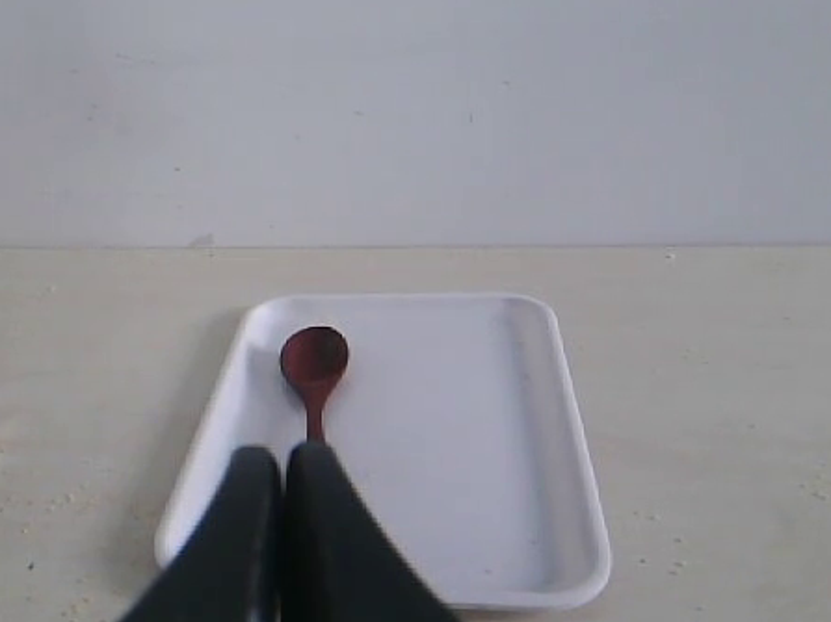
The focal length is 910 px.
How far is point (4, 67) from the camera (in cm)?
67.9
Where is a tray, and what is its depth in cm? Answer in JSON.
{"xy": [454, 433], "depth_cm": 48.2}
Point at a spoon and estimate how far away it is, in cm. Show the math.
Position in the image: (315, 359)
Endpoints: (280, 371), (334, 387)
Size in pixels = sqrt((334 - 280)^2 + (387 - 371)^2) = 56 px
True size ≈ 3.2 cm
Distance from the camera = focal length * true size / size in pixels = 910 * 3.2 / 56 = 52.0 cm
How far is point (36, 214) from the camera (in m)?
0.740
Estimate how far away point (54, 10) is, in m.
0.649
